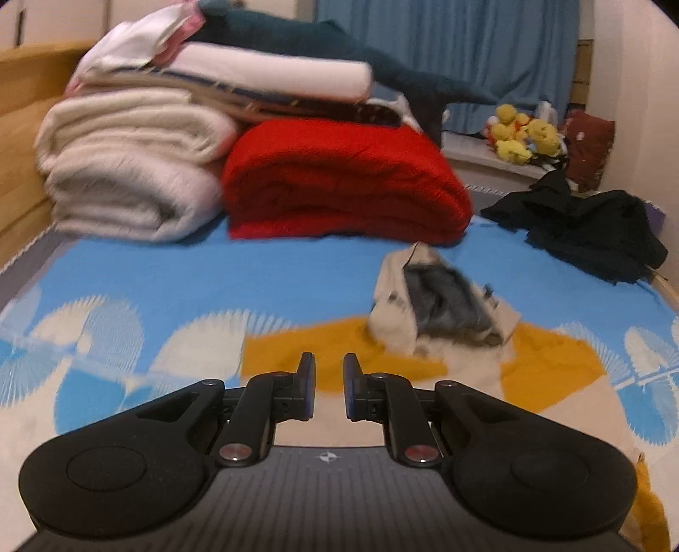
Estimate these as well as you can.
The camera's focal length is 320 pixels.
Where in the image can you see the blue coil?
I can't spot any blue coil.
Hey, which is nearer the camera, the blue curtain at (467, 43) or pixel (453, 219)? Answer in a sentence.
Of the two, the blue curtain at (467, 43) and pixel (453, 219), the one nearest the camera is pixel (453, 219).
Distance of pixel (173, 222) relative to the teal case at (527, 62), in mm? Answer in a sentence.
I don't see any teal case in this image.
